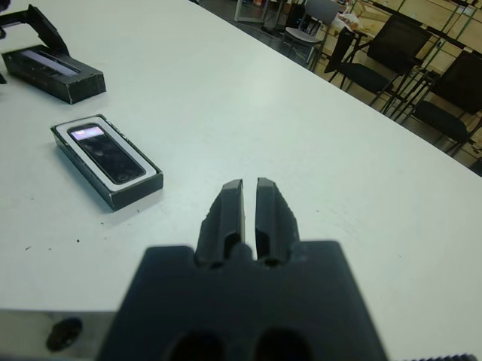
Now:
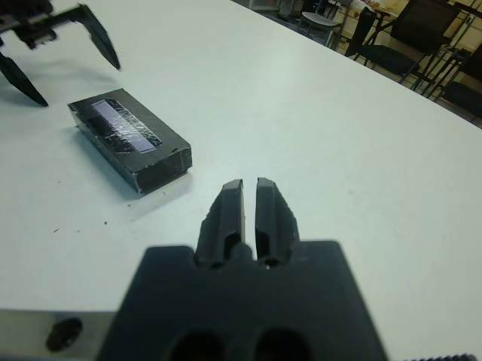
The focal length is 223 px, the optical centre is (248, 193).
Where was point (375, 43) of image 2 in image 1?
[353, 61]
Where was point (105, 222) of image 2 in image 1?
[78, 240]
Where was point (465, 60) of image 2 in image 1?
[435, 81]
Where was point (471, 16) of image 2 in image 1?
[441, 40]
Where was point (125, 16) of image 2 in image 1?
[107, 25]
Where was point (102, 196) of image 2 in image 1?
[75, 213]
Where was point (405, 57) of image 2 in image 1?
[380, 76]
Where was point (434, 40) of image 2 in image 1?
[407, 61]
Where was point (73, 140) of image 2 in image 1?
[48, 156]
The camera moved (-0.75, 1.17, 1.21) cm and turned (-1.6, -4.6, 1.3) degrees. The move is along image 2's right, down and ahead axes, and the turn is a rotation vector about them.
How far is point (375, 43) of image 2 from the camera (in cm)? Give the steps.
In image 1: (353, 61)
Lens distortion: small
Without the rotation = (353, 61) rotated by (1.6, 4.6, -1.3) degrees = (375, 44)
Disparity in y = 44 - 43 = 1 px, too small to triangulate
Depth by eye ≈ 195.0 cm
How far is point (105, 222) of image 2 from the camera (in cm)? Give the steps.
In image 1: (78, 240)
Lens distortion: small
Without the rotation = (78, 240) rotated by (1.6, 4.6, -1.3) degrees = (106, 235)
Disparity in y = 235 - 222 = 13 px
Pixels from centre = 235 - 193 = 42 px
Depth = (focal length × move down - pixels from centre × move ahead) / disparity = (223 × 1.17 - 42 × 1.21) / 13 = (260.91 - 50.82) / 13 = 210.09 / 13 = 16.2 cm
